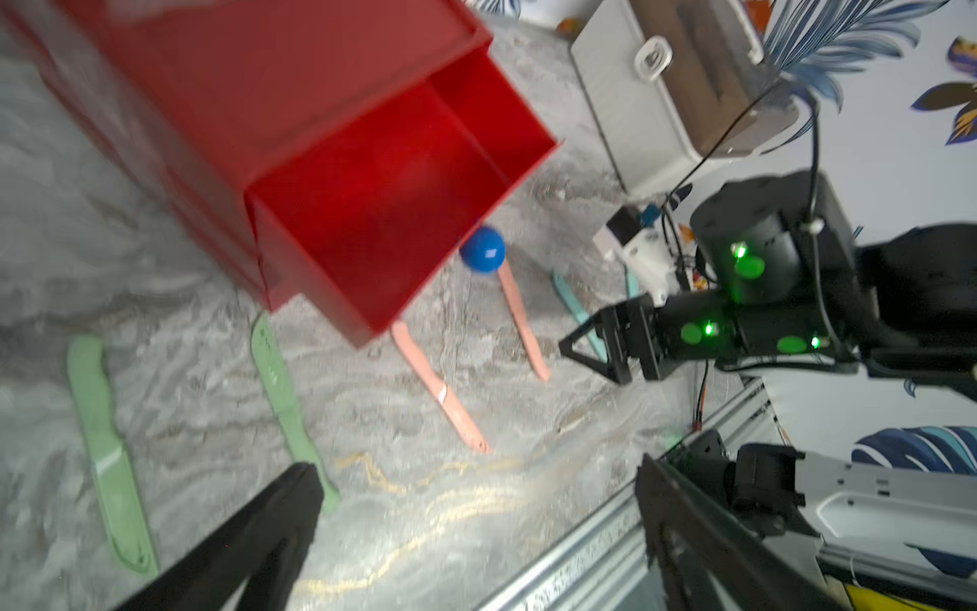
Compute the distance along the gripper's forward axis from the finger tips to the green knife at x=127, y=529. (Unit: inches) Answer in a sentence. In the gripper's forward direction, the gap from the tips to the green knife at x=127, y=529 measures 3.3 in.
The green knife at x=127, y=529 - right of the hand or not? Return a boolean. False
